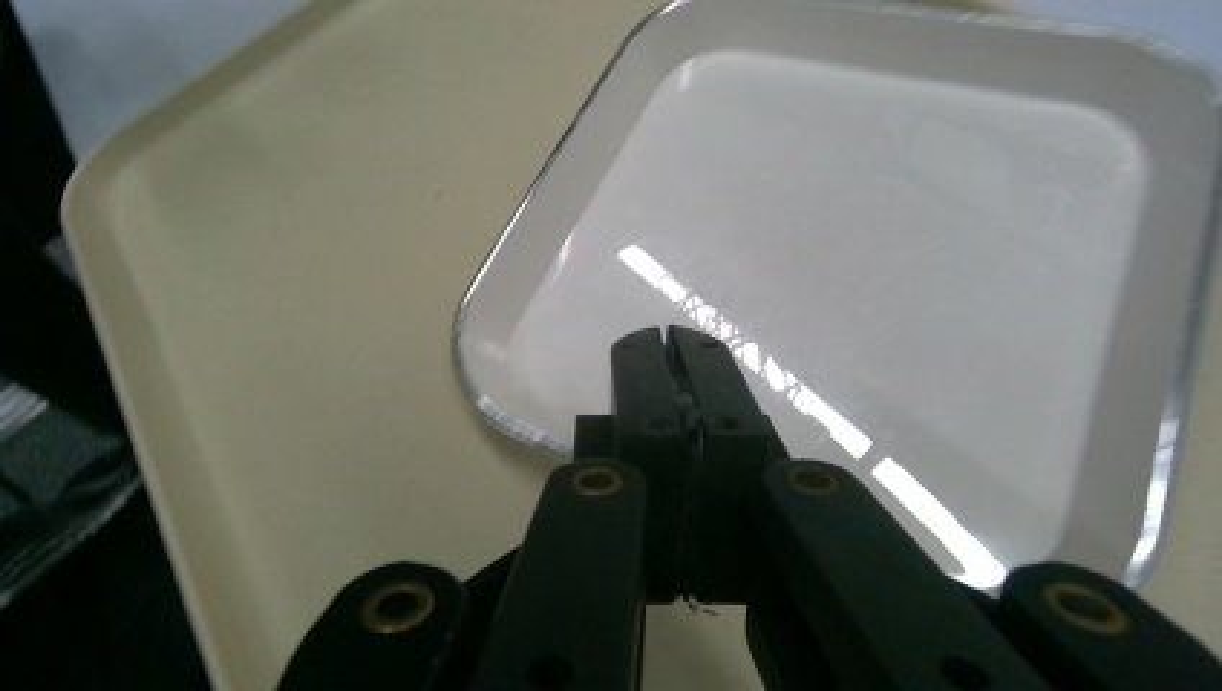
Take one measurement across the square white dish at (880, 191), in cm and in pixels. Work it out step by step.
Real span ≈ 17.3 cm
Edges: (514, 222), (1194, 336)
Span in pixels = √((1194 − 514)² + (336 − 222)²) = 689 px
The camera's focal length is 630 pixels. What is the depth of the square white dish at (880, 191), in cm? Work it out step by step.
Depth = focal length × real span / span in pixels = 630 × 17.3 / 689 = 15.8 cm
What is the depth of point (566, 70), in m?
0.221
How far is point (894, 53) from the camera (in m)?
0.188
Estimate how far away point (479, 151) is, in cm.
21.4
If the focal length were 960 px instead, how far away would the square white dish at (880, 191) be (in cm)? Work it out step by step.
Depth = focal length × real span / span in pixels = 960 × 17.3 / 689 = 24.1 cm
